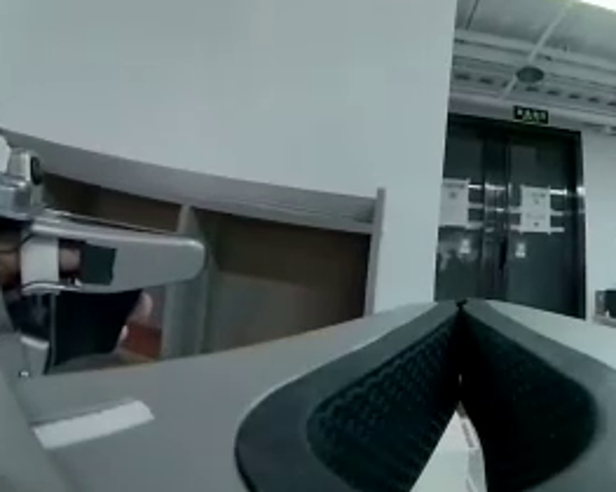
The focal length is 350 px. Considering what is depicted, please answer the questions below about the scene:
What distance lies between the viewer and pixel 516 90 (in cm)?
266.9

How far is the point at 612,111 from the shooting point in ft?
8.065

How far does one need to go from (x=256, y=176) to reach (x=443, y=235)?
296.0 cm

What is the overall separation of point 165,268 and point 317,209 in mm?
389

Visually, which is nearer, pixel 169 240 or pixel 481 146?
pixel 169 240

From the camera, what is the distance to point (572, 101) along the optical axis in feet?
8.423

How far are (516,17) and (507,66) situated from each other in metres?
0.655

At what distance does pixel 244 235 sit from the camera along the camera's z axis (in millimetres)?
614

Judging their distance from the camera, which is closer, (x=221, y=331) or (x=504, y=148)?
(x=221, y=331)

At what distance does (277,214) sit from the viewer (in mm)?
473

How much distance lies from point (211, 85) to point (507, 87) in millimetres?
2775

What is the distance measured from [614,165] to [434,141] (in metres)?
3.669

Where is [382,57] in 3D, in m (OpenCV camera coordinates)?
(0.118, -0.340, 0.582)

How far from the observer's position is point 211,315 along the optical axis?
613 mm

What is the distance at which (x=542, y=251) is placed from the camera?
9.810 ft

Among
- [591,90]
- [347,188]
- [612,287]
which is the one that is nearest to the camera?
[347,188]

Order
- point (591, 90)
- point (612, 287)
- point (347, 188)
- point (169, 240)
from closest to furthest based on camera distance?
point (169, 240) → point (347, 188) → point (591, 90) → point (612, 287)

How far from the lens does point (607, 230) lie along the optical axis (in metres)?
2.730

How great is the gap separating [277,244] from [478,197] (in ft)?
10.137

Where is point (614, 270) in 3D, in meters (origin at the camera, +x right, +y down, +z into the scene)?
(2.902, 0.466, 2.706)

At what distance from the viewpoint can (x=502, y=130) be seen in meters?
3.124

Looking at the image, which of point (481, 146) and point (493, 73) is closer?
point (493, 73)

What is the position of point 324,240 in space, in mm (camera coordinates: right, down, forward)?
(25, -9, 590)
